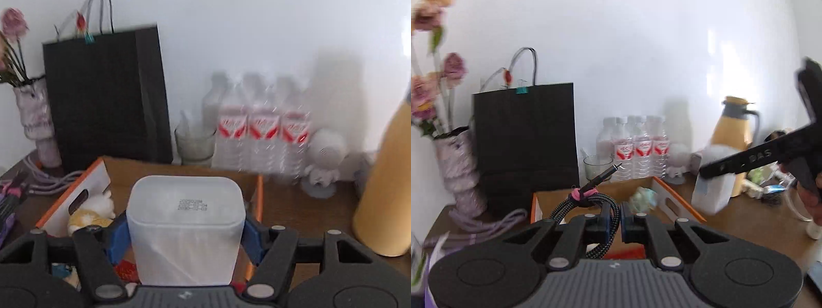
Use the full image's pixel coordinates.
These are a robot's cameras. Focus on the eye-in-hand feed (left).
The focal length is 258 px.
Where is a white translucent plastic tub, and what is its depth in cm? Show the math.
Position in the image: (187, 217)
Edges: (129, 229), (242, 232)
Span in the image = √((242 - 129)² + (232 - 229)²) = 113 px
True span ≈ 5.1 cm
Distance = focal length × true span / span in the image = 258 × 5.1 / 113 = 11.6 cm
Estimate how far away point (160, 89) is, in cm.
49.8
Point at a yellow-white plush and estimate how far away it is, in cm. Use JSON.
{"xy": [92, 213], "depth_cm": 39.1}
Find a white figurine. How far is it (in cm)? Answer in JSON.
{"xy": [324, 162], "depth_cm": 43.5}
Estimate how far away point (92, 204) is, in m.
0.412
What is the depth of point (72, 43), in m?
0.431
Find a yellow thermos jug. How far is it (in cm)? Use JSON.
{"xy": [407, 168], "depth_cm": 25.8}
